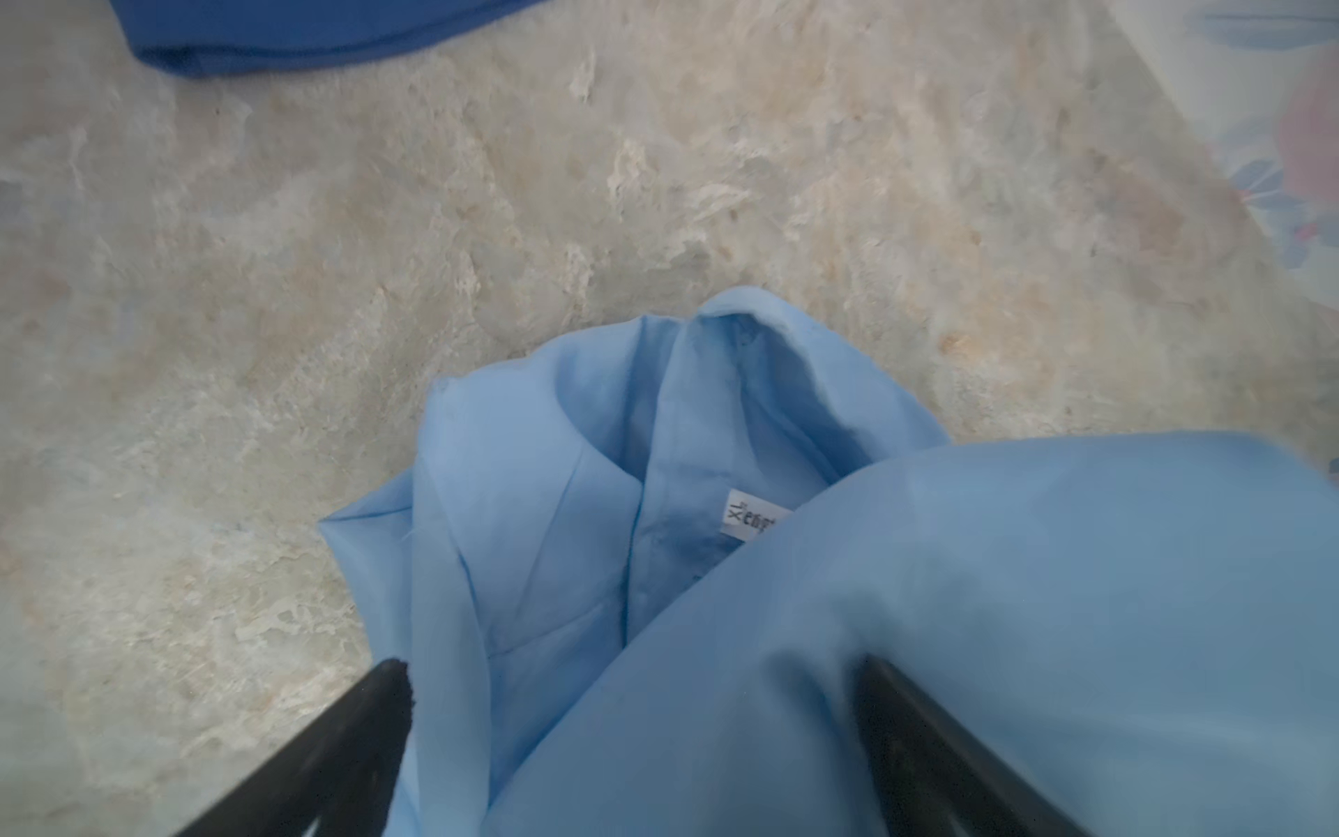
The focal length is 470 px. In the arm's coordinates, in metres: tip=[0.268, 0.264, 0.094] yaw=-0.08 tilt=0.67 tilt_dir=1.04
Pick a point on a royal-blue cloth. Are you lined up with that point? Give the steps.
Royal-blue cloth: pixel (304, 28)
Going straight down, the gripper lands at: (579, 619)
Gap right in the picture ≈ -0.087 m
Gap up in the picture ≈ 0.175 m
Picture right, in the arm's axes = (cos(yaw), sin(yaw)) = (cos(-0.08), sin(-0.08)) = (0.997, -0.080)
Picture up, in the arm's axes = (-sin(yaw), cos(yaw)) = (0.080, 0.997)
Move = gap right · picture right + gap up · picture up = -0.087 · (0.997, -0.080) + 0.175 · (0.080, 0.997) = (-0.073, 0.181) m
Target = tip + move = (0.268, 0.264) + (-0.073, 0.181) = (0.195, 0.445) m
Distance to move = √((-0.073)² + 0.181²) = 0.195 m
Lined up (within 0.02 m)? 0.195 ≥ 0.02, so no
